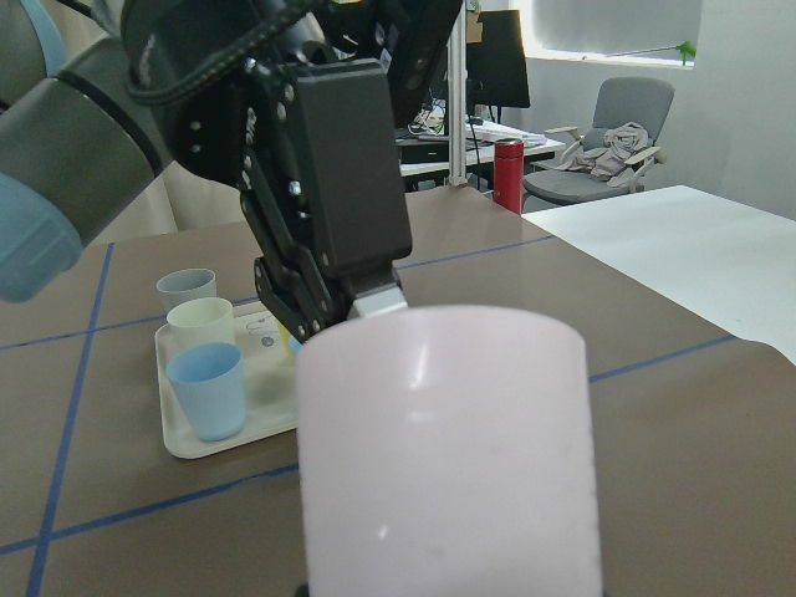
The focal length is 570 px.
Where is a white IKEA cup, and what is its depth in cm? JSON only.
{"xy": [445, 453], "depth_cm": 13.2}
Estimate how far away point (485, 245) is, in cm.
105.4
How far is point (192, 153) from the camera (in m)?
0.24
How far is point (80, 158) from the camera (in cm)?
28.5
